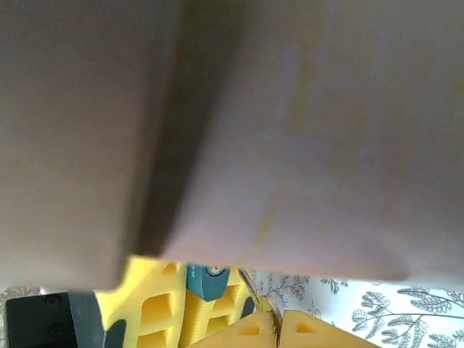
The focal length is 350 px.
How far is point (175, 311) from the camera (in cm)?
11.5
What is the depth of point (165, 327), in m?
0.114
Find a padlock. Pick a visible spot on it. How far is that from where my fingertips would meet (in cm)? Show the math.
Where the fingertips would meet: pixel (276, 328), depth ≈ 9.3 cm
Padlock: pixel (207, 281), depth ≈ 11.1 cm
Forward = object depth - fingertip depth = 11.1 - 9.3 = 1.8 cm
Right of the fingertips ≈ -2.2 cm
Down from the fingertips ≈ -0.8 cm
Straight-line distance = √(forward² + right² + down²) = √(1.8² + (-2.2)² + (-0.8)²) = 3.0 cm
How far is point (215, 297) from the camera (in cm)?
11.5
